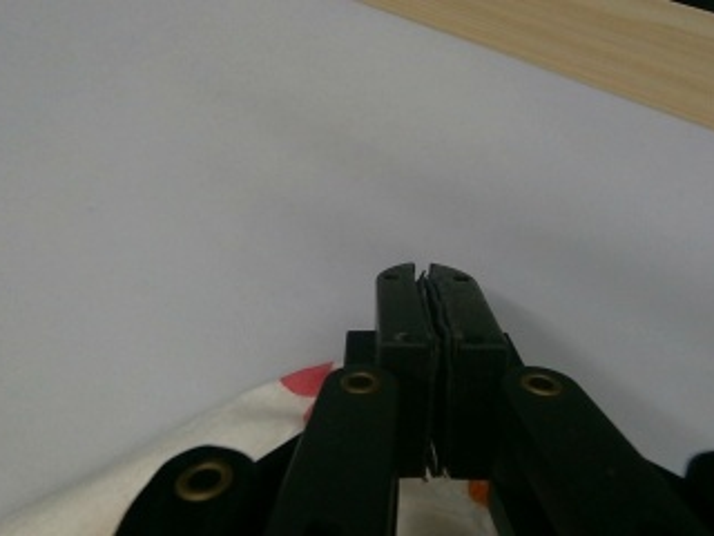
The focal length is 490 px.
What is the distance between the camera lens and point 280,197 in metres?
0.15

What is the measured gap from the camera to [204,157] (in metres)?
0.16

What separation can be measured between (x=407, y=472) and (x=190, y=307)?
0.08 metres

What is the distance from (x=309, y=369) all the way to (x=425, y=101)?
0.10 meters

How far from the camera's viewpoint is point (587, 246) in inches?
5.29

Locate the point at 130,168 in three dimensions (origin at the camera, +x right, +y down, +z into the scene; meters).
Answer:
(-0.076, -0.033, 0.164)

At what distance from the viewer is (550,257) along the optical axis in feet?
0.44

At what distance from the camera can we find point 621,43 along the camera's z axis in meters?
0.20

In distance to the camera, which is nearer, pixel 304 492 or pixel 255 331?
pixel 304 492

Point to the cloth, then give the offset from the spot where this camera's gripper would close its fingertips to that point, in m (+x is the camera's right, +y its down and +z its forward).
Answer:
[248, 420], offset (-0.034, 0.022, -0.016)

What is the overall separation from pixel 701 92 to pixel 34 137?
0.835ft

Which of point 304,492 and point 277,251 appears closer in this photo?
point 304,492

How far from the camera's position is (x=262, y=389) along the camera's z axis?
0.325 ft

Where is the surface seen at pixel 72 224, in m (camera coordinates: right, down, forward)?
(-0.090, -0.014, 0.155)

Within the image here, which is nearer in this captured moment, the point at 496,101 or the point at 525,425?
the point at 525,425

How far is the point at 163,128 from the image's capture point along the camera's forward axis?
0.565 ft

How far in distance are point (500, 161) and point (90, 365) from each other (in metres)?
0.13

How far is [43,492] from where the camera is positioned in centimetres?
11.6
